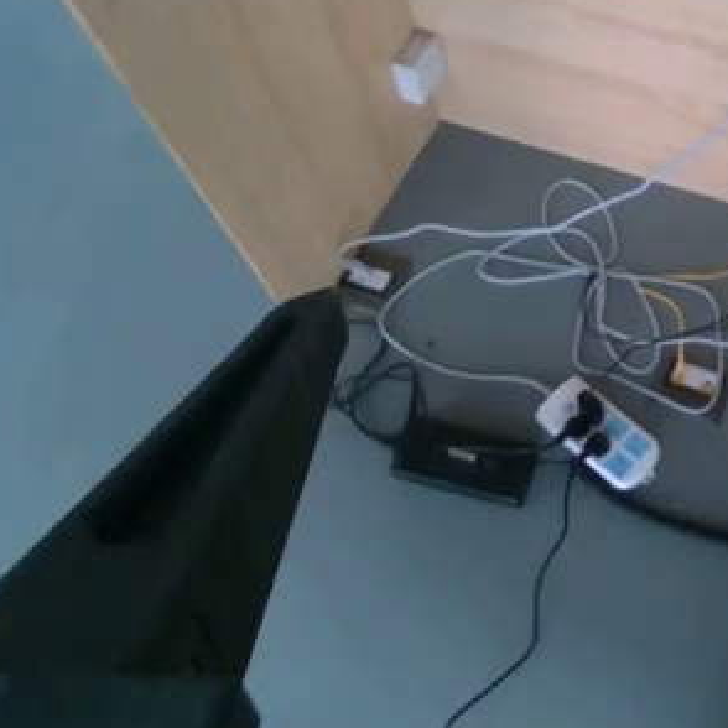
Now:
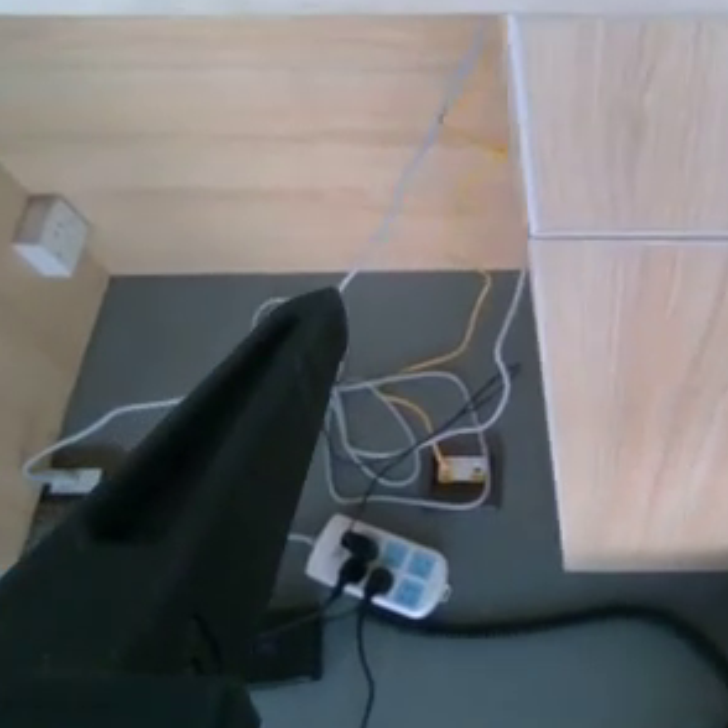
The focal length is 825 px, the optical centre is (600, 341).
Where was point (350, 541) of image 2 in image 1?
[585, 399]
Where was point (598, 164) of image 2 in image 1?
out of view
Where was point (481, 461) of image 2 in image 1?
[714, 377]
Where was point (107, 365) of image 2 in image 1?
[419, 192]
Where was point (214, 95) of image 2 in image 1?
out of view
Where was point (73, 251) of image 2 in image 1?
[431, 85]
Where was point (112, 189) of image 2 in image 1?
[482, 40]
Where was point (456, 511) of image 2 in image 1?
[680, 411]
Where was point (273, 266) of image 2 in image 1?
[578, 152]
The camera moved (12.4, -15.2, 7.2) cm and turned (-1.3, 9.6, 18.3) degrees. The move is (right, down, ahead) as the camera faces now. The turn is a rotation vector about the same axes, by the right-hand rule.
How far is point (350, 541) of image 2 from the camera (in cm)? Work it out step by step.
Same point in image 1: (585, 399)
Lens distortion: small
Corrected for the turn = (585, 399) rotated by (1.3, -9.6, -18.3) degrees = (464, 405)
Disparity in y = 405 - 541 = -136 px
Pixels from centre = 405 - 341 = 64 px
Depth = (focal length * move down - pixels from centre * move ahead) / disparity = (825 * (-15.2) - 64 * 7.2) / (-136) = (-12540 - 460.8) / (-136) = -13000.8 / (-136) = 95.6 cm
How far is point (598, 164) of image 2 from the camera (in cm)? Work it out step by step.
Same point in image 1: out of view, so can't triangulate
Depth by eye: about 33.0 cm
